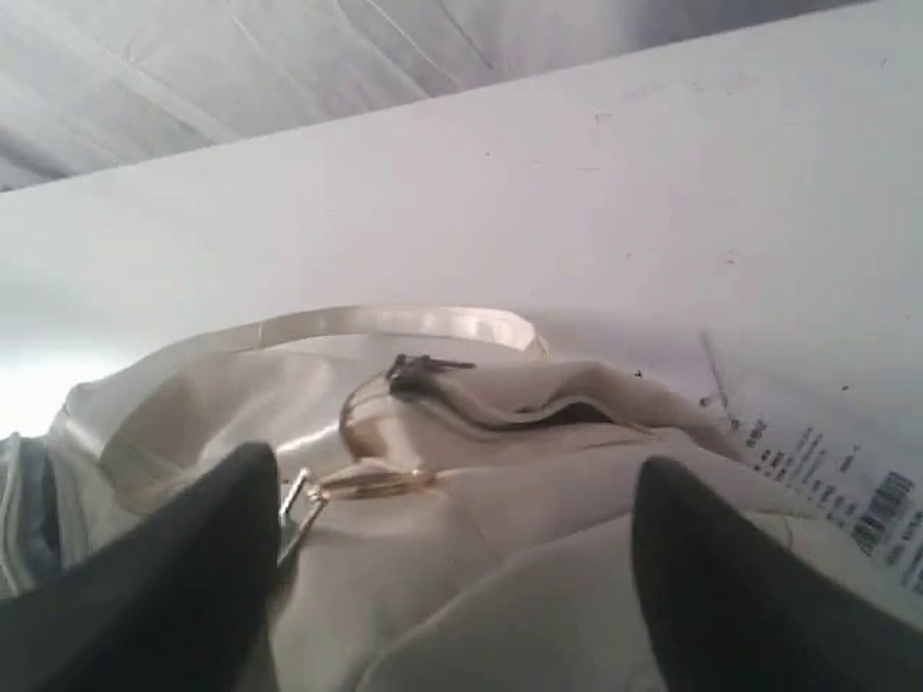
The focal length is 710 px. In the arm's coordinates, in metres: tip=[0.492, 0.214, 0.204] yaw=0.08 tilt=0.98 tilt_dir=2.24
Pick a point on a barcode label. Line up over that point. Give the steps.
Barcode label: at (876, 522)
Going straight down, the gripper lands at: (787, 571)
Error right in the picture ≈ 0.032 m
Error up in the picture ≈ 0.015 m
Picture right, in the arm's axes = (cos(yaw), sin(yaw)) = (cos(0.08), sin(0.08)) = (0.997, 0.080)
Picture up, in the arm's axes = (-sin(yaw), cos(yaw)) = (-0.080, 0.997)
Move = error right × picture right + error up × picture up = 0.032 × (0.997, 0.080) + 0.015 × (-0.080, 0.997) = (0.031, 0.018) m
Goal = tip + move = (0.492, 0.214) + (0.031, 0.018) = (0.523, 0.232) m
Distance to move = √(0.031² + 0.018²) = 0.036 m
Lined up to begin with (within 0.02 m)? 0.036 ≥ 0.02, so no
